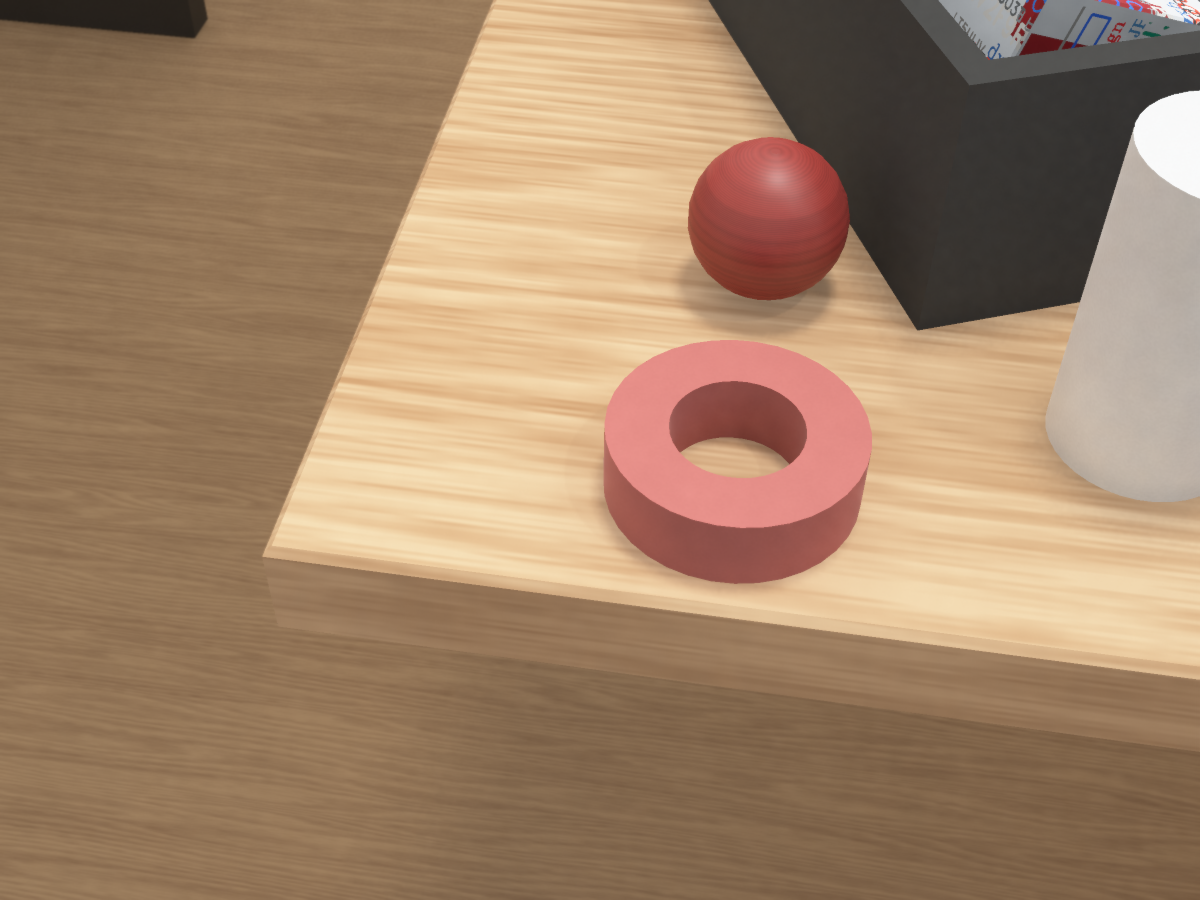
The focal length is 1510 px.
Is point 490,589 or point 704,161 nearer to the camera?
point 490,589

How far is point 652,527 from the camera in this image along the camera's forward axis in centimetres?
33.8

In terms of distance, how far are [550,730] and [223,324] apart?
536 mm

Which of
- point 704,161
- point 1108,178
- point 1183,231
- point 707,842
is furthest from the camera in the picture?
point 707,842

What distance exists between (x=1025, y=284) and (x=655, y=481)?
13.0 centimetres

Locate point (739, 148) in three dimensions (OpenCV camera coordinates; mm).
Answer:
(36, -78, 391)

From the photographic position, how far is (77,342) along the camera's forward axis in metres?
1.36

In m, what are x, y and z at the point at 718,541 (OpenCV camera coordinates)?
(0.026, 0.020, 0.331)

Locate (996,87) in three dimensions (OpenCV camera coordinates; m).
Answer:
(0.093, -0.085, 0.352)

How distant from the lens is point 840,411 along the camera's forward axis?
1.157ft

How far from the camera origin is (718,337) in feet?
1.31

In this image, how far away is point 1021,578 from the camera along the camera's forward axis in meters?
0.34

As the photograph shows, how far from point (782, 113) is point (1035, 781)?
708 mm

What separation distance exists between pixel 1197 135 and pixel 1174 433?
68mm

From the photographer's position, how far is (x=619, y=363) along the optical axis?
392 millimetres

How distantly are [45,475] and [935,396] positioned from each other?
1.01 m

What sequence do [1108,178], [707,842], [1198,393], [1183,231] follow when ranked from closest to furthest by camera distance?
[1183,231] < [1198,393] < [1108,178] < [707,842]

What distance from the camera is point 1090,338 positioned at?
0.35 meters

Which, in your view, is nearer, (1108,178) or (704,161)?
(1108,178)

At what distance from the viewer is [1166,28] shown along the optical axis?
420mm

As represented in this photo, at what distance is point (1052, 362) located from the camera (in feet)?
1.29

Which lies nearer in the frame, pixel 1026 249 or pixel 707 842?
pixel 1026 249

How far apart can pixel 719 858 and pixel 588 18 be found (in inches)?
25.48
